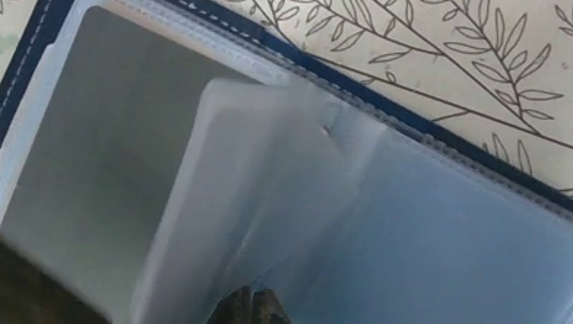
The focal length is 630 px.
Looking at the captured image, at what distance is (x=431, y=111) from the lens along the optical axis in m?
0.15

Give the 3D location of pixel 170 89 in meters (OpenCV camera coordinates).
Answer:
(-0.029, -0.017, 0.156)

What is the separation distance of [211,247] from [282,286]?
0.78 inches

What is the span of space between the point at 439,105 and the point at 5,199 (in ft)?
0.38

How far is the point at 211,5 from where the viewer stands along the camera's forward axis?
0.16 metres

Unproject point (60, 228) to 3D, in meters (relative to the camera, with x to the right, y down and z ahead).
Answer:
(-0.059, 0.017, 0.161)

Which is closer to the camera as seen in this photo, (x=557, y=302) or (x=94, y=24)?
(x=557, y=302)

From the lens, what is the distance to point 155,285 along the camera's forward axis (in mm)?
152

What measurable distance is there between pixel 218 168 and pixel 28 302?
0.238ft

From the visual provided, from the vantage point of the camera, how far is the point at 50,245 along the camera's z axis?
0.529ft

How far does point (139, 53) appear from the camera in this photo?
158mm

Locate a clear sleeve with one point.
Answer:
[244, 175]

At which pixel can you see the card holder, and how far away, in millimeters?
[464, 263], 140 millimeters

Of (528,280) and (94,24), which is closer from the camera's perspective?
(528,280)

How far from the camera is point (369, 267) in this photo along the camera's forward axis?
14.5 cm

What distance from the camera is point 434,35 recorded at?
0.15 meters

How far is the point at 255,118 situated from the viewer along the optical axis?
0.15m

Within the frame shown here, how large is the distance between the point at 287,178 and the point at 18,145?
7.5 cm
